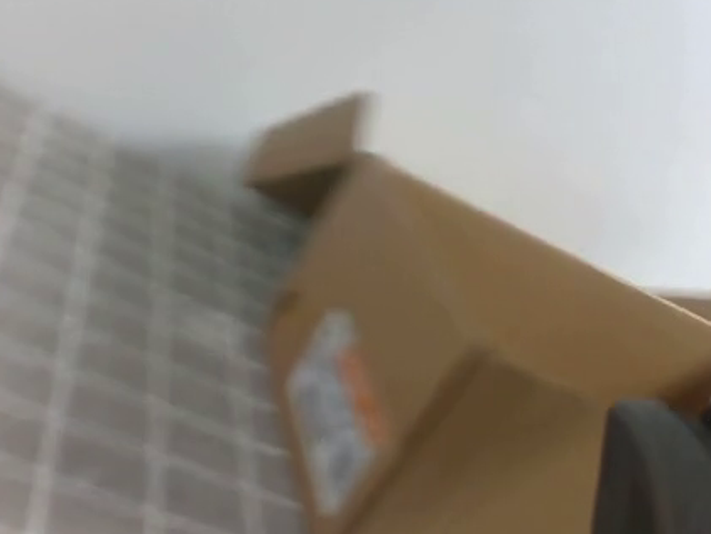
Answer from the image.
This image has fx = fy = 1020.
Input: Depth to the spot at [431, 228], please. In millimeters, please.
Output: Roughly 603 millimeters.
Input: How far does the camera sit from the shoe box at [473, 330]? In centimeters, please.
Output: Roughly 42.5 centimeters.
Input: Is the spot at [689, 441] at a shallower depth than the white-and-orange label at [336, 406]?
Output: Yes.
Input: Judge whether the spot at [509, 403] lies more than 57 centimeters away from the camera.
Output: No.
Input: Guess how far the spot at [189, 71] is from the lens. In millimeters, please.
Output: Roughly 746 millimeters.
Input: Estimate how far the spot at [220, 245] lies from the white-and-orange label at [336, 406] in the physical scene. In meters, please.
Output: Roughly 0.248 meters.
